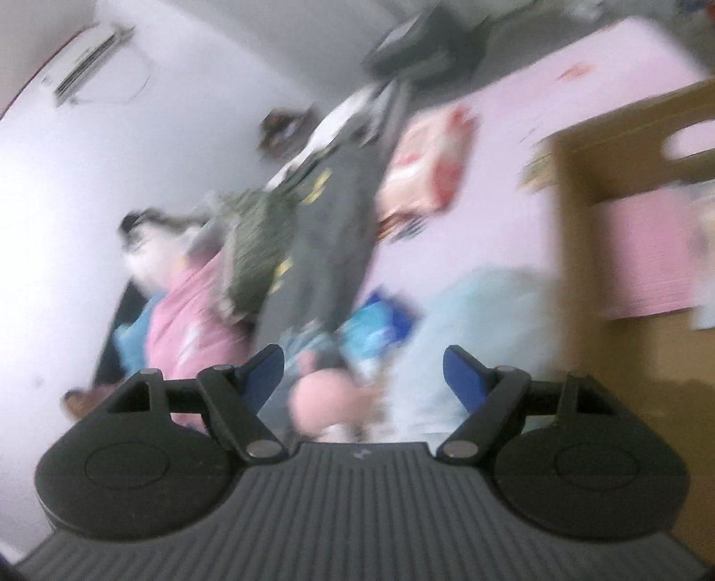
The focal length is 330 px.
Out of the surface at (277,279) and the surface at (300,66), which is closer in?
surface at (277,279)
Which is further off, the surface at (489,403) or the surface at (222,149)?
surface at (222,149)
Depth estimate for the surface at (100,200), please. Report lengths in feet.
6
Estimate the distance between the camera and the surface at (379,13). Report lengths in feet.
6
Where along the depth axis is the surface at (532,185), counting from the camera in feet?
1
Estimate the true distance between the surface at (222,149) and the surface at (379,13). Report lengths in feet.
5
